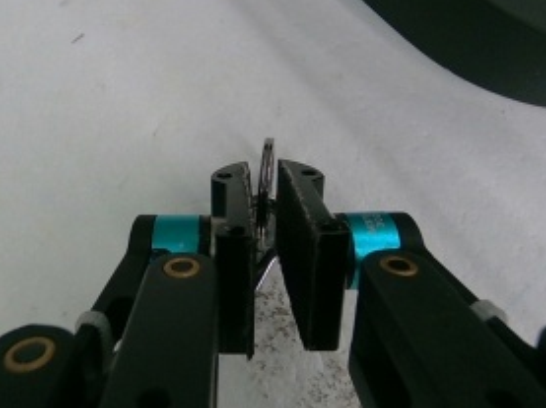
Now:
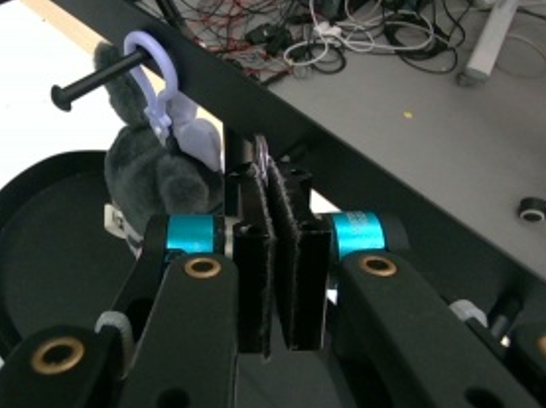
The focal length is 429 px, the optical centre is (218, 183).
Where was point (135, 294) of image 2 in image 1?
on the gripper
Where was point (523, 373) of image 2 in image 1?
on the gripper
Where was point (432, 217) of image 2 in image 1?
on the gripper
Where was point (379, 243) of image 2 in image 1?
on the gripper
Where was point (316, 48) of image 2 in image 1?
out of view
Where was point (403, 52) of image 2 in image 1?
out of view
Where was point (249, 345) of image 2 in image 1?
on the gripper
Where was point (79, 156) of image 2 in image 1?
out of view
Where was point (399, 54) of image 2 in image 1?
out of view
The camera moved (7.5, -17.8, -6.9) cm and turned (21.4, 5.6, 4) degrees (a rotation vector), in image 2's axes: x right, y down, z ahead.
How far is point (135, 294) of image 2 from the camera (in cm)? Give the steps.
Match in image 1: it moves with the camera, so can't triangulate
Depth ~ 7.5 cm
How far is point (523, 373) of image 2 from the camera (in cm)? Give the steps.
Match in image 1: it moves with the camera, so can't triangulate
Depth ~ 5.5 cm
